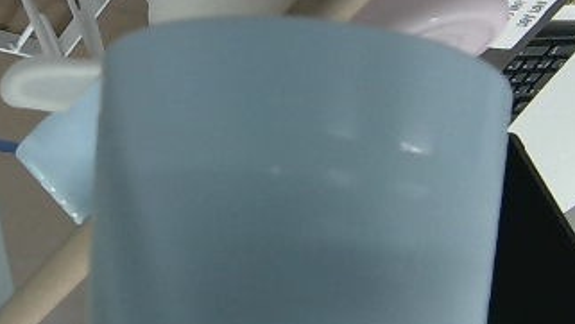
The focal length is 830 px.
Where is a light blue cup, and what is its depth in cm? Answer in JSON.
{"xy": [301, 170], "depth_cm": 11.1}
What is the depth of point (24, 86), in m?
0.218
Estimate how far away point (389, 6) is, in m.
0.239
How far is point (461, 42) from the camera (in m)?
0.257
